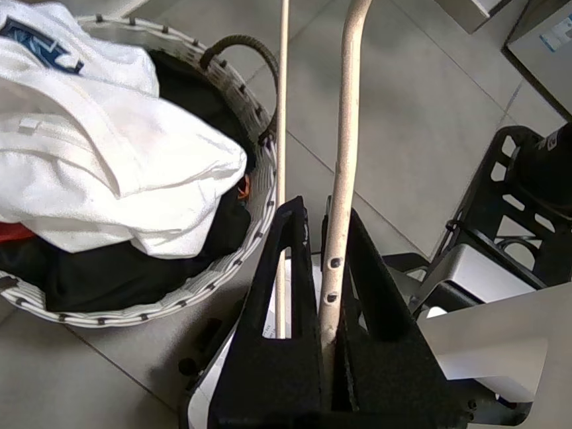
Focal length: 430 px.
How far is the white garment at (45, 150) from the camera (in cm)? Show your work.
Real size ~ 19.4 cm
Endpoints: (6, 222), (105, 41)
Size in the image = sqrt((105 - 6)**2 + (222 - 41)**2) = 206 px
Distance = focal length * real size / size in the image = 430 * 19.4 / 206 = 40.5 cm
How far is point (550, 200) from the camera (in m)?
0.523
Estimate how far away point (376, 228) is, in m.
1.003
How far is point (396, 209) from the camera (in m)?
1.041
